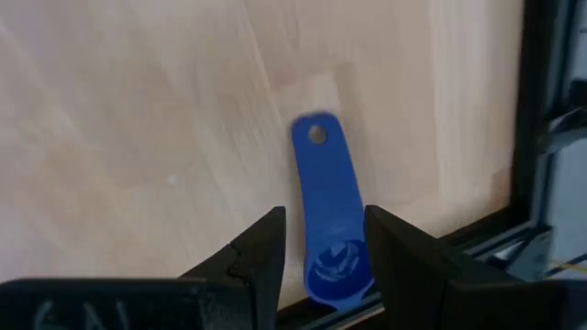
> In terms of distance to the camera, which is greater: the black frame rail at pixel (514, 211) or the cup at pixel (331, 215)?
The black frame rail.
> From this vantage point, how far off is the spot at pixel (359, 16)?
About 15.4 cm.
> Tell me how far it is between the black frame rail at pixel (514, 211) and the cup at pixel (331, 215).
About 16.4 cm.
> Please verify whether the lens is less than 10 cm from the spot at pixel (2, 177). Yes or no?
No.
